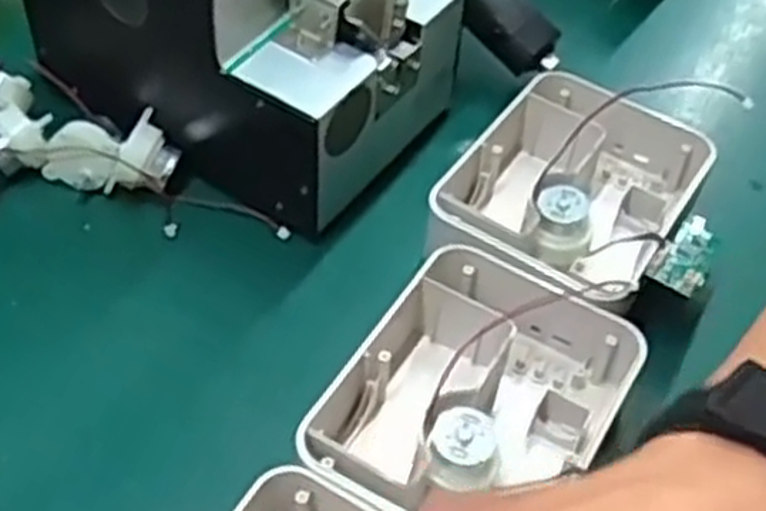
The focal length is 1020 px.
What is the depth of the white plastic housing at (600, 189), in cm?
49.2
